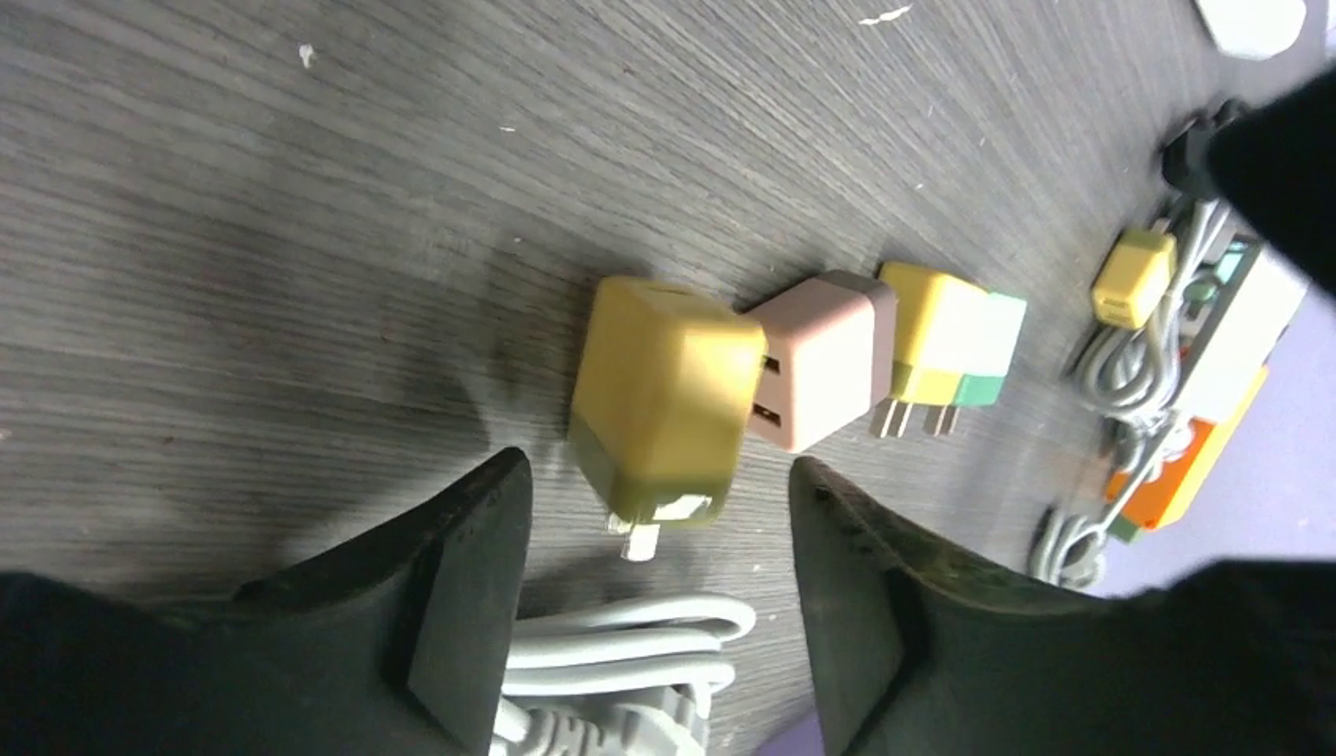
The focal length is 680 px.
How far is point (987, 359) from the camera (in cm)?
25.9
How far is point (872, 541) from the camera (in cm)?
9.1
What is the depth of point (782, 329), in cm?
18.2
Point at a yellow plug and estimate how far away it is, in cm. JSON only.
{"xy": [1138, 268], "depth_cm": 38.1}
